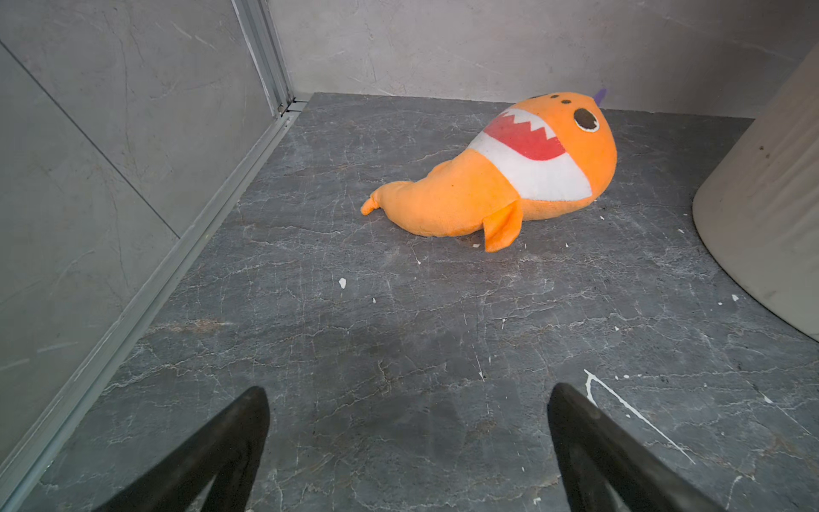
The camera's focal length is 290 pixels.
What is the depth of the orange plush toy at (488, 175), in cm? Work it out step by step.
Real size: about 8.4 cm
Edge pixels: (471, 142), (518, 233)
Size in the image = sqrt((518 - 471)^2 + (233 - 142)^2) = 102 px
Distance = focal length * real size / size in the image = 290 * 8.4 / 102 = 23.9 cm
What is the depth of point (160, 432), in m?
0.191
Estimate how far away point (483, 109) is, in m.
0.428
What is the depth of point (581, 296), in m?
0.243
